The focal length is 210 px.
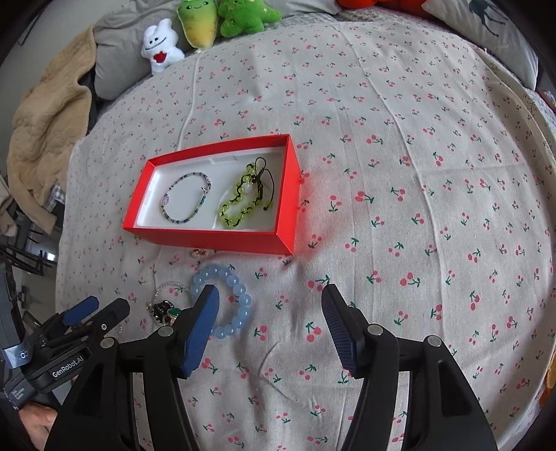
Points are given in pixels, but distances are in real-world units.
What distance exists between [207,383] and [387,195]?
25.4cm

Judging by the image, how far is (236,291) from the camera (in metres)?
0.194

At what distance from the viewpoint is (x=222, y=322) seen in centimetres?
19.1

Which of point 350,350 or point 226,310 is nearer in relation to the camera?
point 350,350

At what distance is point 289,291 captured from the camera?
18.2cm

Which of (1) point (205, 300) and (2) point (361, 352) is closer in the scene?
(2) point (361, 352)

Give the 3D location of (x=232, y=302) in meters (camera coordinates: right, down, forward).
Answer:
(-0.038, 0.066, 0.195)

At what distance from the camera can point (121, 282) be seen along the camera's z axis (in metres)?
0.239

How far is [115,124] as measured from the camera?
15.07 inches

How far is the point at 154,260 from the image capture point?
235mm

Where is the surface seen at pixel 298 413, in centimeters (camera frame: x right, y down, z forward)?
(2.3, 15.4, 13.3)

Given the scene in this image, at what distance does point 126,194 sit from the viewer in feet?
0.972

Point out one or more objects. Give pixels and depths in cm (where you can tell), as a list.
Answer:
- cherry-print bedspread [400,146]: 19.0 cm
- red box [209,239]: 18.0 cm
- green bead bracelet [243,198]
- thin multicoloured bead bracelet [186,201]

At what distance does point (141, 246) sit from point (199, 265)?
0.346 ft

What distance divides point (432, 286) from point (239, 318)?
0.581ft

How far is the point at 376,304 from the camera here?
15.4 centimetres

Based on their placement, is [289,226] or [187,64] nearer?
[289,226]

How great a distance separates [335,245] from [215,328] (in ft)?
0.451
